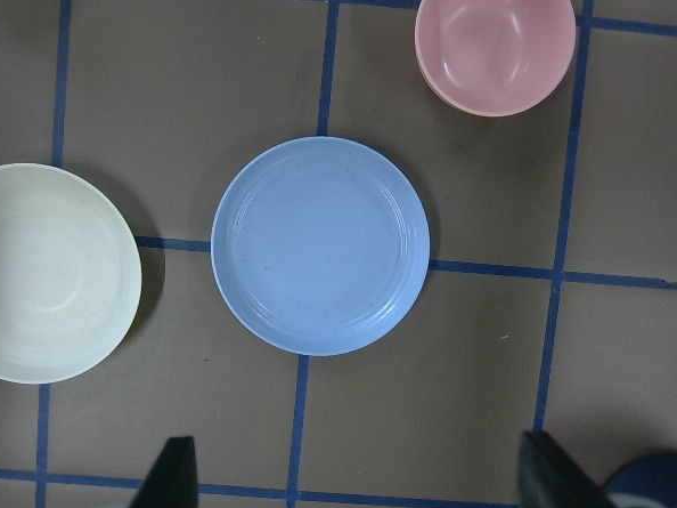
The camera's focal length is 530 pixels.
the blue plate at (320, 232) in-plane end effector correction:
0.007 meters left and 0.040 meters up
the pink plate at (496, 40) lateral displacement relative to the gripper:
0.154 meters right
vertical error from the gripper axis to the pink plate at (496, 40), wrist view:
0.217 meters up
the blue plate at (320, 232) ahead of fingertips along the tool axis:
0.350 meters
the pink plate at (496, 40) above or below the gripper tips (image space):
above
